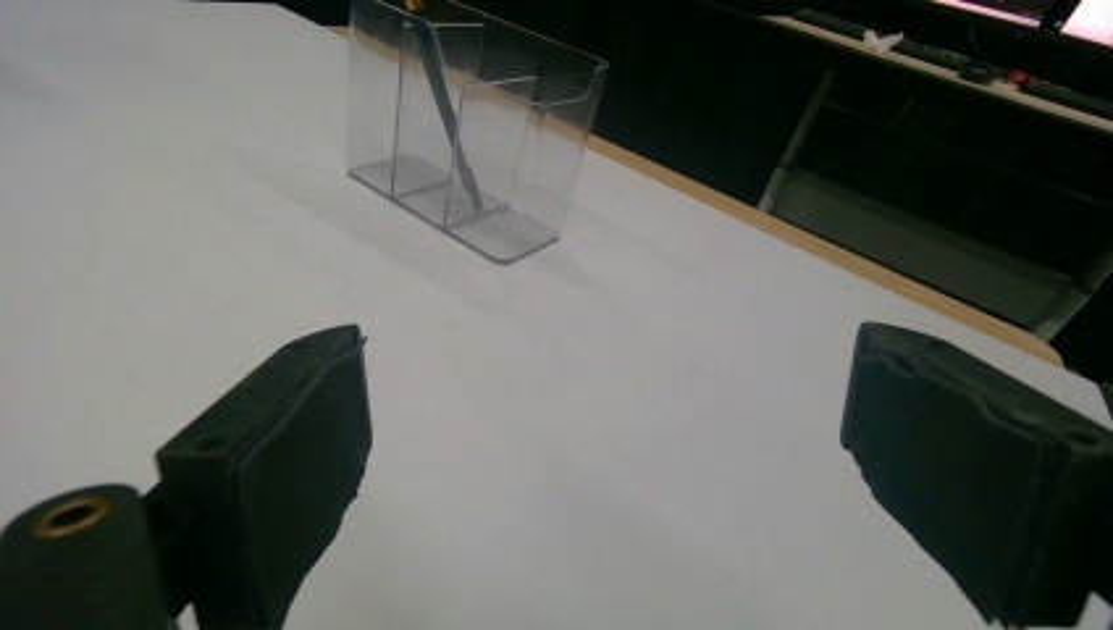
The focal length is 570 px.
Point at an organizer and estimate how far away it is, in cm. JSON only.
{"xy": [473, 95], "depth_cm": 26.3}
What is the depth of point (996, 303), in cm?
153.2
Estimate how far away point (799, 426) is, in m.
0.26
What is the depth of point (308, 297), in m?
0.24
